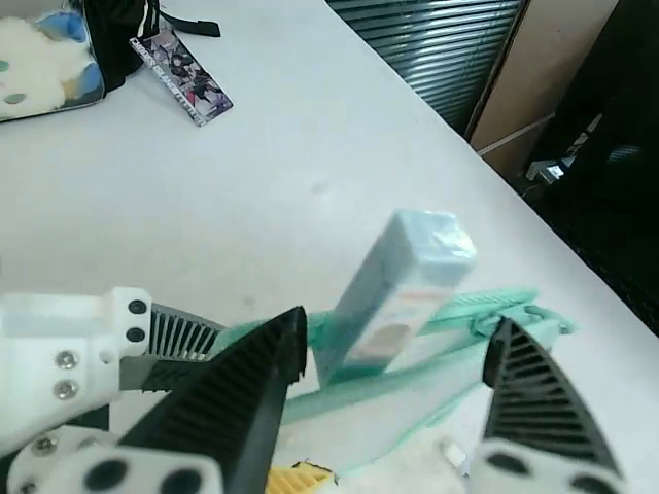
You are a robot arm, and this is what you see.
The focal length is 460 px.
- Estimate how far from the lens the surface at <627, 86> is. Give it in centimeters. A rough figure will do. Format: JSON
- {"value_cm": 51}
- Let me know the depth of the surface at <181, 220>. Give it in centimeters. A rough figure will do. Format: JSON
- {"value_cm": 38}
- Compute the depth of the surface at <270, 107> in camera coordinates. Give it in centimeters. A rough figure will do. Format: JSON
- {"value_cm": 48}
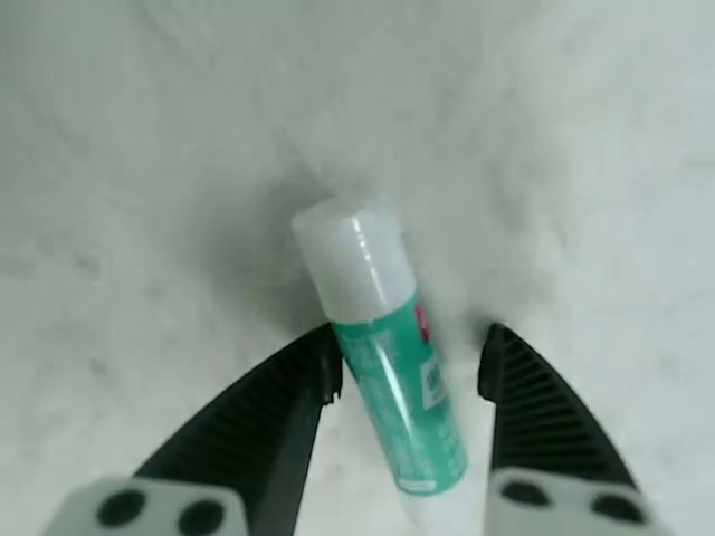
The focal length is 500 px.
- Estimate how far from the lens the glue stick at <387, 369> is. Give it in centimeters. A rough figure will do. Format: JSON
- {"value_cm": 13}
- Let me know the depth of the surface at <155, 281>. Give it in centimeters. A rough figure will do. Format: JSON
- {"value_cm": 14}
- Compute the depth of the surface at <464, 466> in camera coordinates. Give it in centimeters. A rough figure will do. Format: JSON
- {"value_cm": 15}
